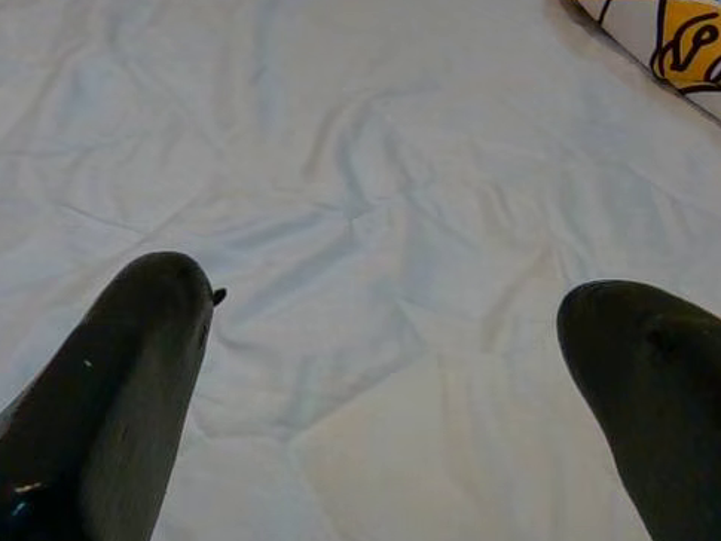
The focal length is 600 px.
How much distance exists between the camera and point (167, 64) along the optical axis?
443mm

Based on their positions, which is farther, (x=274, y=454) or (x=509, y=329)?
(x=509, y=329)

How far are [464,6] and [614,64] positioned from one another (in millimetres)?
156

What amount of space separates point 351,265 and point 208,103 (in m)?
0.177

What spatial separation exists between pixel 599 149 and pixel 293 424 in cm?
30.9

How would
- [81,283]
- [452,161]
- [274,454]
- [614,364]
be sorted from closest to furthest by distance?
1. [614,364]
2. [274,454]
3. [81,283]
4. [452,161]

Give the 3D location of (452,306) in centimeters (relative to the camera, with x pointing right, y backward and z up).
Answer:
(4.7, -31.0, -1.9)

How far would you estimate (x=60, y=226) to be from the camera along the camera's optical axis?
310 mm

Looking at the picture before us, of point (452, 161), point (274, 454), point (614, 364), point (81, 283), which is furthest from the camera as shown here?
point (452, 161)

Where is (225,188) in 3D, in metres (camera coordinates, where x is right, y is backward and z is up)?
(-0.078, -0.349, 0.048)

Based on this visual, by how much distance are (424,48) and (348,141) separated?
172 millimetres

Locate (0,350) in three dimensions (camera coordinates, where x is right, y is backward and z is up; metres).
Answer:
(-0.155, -0.259, -0.034)

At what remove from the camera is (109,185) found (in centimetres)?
33.8

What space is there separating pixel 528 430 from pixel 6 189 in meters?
0.295

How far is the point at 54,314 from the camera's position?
0.273m

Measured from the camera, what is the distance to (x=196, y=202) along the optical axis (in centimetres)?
33.7

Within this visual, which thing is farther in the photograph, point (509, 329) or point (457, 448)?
point (509, 329)

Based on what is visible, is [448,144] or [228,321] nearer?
[228,321]

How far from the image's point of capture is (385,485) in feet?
0.810

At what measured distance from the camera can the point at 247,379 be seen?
0.266 m

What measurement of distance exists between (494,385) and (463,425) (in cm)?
2.7

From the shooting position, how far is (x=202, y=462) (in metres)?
0.243

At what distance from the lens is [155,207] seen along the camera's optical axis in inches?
12.98
